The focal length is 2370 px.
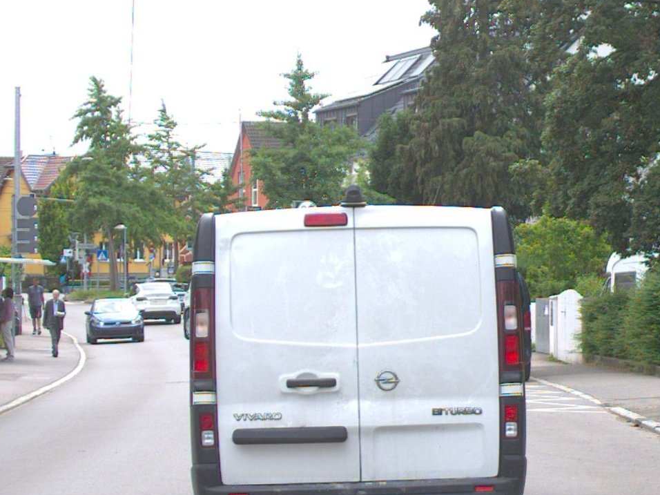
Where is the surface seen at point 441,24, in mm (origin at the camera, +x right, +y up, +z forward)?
(3541, 7048, 75322)

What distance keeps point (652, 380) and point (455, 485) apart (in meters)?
25.2

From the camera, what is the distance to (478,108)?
7347 centimetres

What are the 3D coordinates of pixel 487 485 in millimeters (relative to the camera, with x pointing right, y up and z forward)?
(826, -1237, 12342)

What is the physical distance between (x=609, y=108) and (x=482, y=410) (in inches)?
1263

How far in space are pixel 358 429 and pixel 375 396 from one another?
0.19 metres

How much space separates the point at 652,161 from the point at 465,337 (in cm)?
3139

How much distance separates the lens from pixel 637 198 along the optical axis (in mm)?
42243

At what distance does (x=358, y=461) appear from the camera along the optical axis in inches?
481

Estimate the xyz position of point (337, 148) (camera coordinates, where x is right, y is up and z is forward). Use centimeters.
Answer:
(22, 294, 7077)

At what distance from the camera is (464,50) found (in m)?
74.5

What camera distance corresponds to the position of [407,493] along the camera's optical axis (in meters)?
12.3

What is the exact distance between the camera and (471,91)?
7404 cm

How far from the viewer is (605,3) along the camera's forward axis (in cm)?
4216

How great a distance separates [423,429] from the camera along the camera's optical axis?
12.3 meters

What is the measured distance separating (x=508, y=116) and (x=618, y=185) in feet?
99.3

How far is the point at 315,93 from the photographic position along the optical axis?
7179 cm
